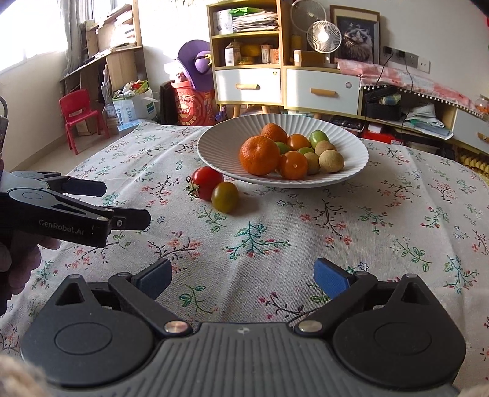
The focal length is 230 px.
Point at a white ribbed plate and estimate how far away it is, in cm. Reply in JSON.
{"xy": [219, 145], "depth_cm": 27.9}
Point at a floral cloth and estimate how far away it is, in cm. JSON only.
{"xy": [413, 213], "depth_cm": 19.4}
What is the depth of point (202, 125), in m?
1.35
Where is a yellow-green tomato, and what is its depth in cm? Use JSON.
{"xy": [225, 194], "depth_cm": 21.7}
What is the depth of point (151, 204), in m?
0.25
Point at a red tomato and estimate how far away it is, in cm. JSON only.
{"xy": [204, 178], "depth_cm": 22.8}
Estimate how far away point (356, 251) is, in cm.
17.1
